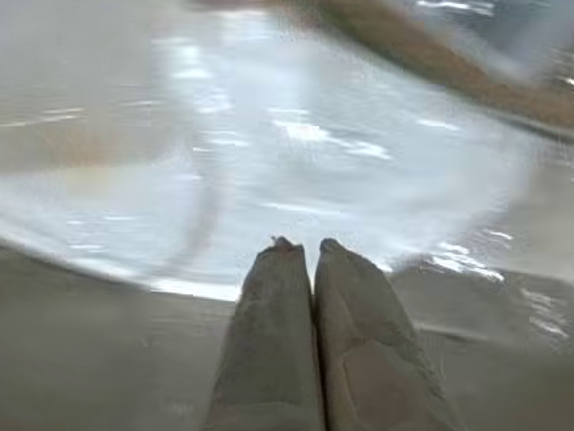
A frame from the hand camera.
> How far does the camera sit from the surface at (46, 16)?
22.1 cm
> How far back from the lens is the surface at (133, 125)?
23.9 cm
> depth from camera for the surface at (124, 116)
23.7 cm
